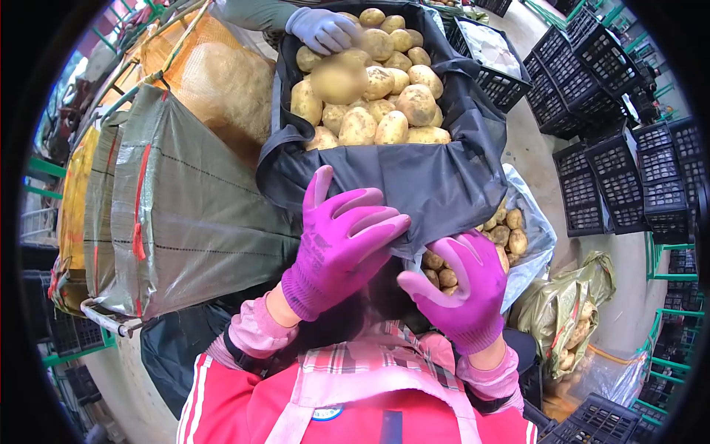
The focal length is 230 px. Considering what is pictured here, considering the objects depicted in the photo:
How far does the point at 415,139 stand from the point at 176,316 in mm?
875

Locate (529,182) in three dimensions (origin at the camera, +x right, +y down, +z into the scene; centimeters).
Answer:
(81.6, -28.3, 88.9)

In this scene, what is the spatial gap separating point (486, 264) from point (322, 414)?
0.217 metres

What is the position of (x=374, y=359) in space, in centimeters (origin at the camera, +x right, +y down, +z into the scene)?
(1.2, 15.1, 25.7)

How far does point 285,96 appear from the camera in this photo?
1.027 ft

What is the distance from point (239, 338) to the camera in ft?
0.817

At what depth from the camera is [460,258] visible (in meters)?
0.186

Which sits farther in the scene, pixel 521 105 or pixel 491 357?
pixel 521 105

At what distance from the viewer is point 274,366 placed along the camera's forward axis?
27.9cm

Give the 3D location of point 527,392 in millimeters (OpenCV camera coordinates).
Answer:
(724, 683, 640)

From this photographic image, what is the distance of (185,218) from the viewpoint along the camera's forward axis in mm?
249

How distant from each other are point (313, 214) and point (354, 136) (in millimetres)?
175

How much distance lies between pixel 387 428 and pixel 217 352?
252 mm

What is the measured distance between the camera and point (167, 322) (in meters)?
0.538

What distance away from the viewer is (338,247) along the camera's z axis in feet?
0.662

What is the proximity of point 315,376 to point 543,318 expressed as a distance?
69.3cm

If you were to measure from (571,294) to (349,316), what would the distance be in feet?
2.219

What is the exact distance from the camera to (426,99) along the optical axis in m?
0.318

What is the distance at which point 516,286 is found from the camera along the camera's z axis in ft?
1.904

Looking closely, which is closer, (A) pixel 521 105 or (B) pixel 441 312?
(B) pixel 441 312
